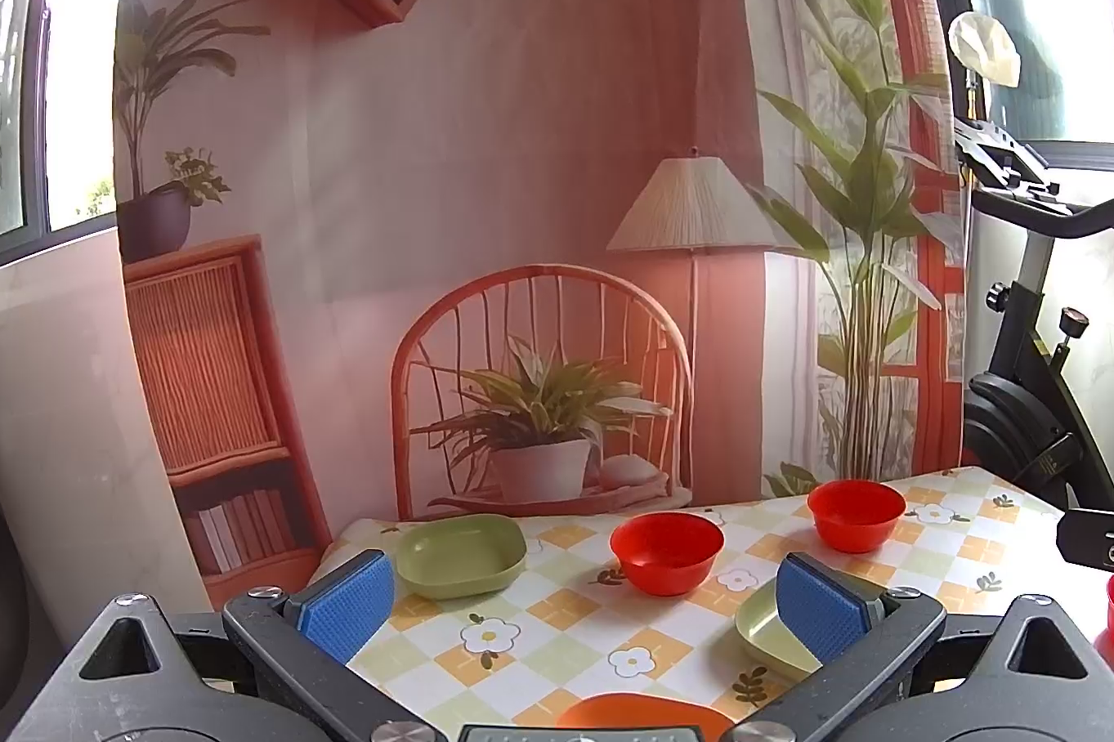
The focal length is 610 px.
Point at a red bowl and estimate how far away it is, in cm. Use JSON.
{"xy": [664, 551], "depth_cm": 66.5}
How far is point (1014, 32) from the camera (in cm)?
107.1
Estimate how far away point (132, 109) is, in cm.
55.7
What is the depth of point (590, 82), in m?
0.692
